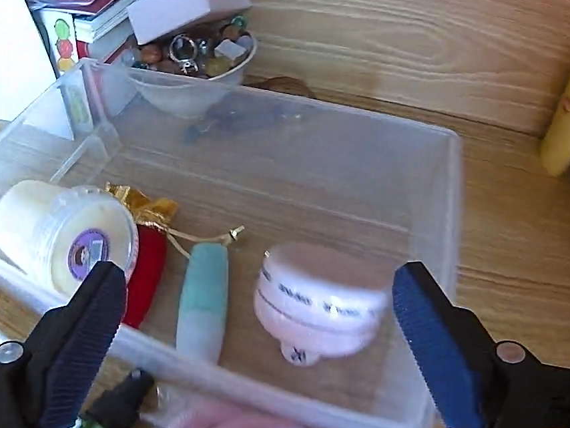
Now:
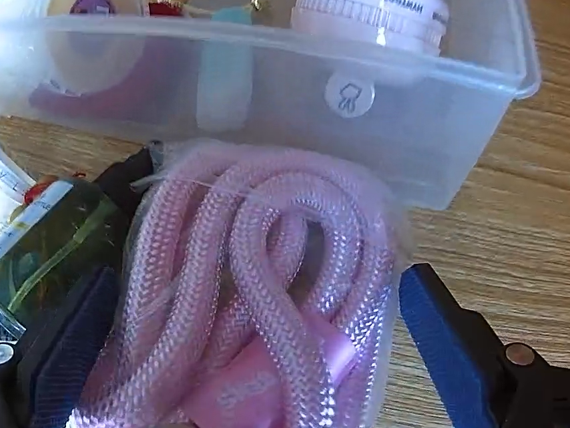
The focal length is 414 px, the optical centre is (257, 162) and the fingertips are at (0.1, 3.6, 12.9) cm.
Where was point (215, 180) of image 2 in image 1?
out of view
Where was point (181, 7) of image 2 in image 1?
[166, 232]
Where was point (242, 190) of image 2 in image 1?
out of view
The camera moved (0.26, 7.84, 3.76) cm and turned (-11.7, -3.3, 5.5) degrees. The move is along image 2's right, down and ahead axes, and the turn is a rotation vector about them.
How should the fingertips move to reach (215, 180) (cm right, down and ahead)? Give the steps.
Match in image 1: out of view, so can't triangulate
Estimated depth ≈ 12.1 cm
Right of the camera = (x - centre x) * depth / focal length = (215 - 257) * 12.1 / 414 = -1.2 cm
Down from the camera = (y - centre y) * depth / focal length = (180 - 162) * 12.1 / 414 = 0.5 cm
From the fingertips = (right, down, depth) - fingertips = (-1.2, 0.5, 12.1) - (0.1, 3.6, 12.9) = (-1.3, -3.1, -0.8) cm
Would closing now pinch that exact spot? no
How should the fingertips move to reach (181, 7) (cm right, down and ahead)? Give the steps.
Match in image 1: (166, 232)
Lens distortion: too large to triangulate
Estimated depth ≈ 21.4 cm
Right of the camera ≈ -4.2 cm
Down from the camera ≈ -8.6 cm
From the fingertips = (right, down, depth) - fingertips = (-4.2, -8.6, 21.4) - (0.1, 3.6, 12.9) = (-4.3, -12.2, 8.5) cm
Would closing now pinch that exact spot? no
